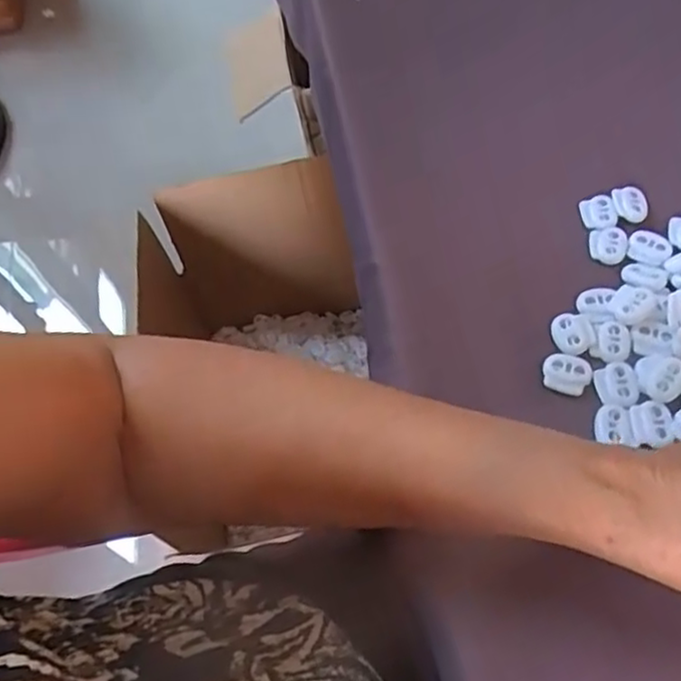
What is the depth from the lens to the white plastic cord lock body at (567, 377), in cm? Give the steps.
Edge pixels: (542, 375), (592, 375)
Actual size parallel to the image plane: about 2.4 cm
Size in the image = 592 - 542 = 50 px
Focal length: about 680 px
Distance = focal length * actual size / size in the image = 680 * 2.4 / 50 = 32.6 cm
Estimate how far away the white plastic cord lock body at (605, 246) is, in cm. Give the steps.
Edge pixels: (588, 245), (628, 245)
Actual size parallel to the image plane: about 2.1 cm
Size in the image = 628 - 588 = 40 px
Distance = focal length * actual size / size in the image = 680 * 2.1 / 40 = 35.7 cm
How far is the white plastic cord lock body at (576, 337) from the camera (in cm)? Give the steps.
Edge pixels: (550, 335), (595, 335)
Actual size parallel to the image plane: about 2.2 cm
Size in the image = 595 - 550 = 45 px
Distance = focal length * actual size / size in the image = 680 * 2.2 / 45 = 33.2 cm
